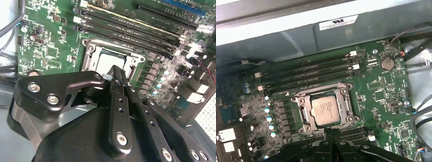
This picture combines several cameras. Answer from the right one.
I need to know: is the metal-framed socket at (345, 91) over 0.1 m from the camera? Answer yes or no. Yes
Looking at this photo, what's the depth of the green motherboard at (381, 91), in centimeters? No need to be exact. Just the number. 22
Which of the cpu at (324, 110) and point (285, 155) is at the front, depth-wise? point (285, 155)
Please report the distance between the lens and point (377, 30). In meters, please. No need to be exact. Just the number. 0.16
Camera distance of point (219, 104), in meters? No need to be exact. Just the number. 0.20
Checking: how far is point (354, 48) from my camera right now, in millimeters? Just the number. 218
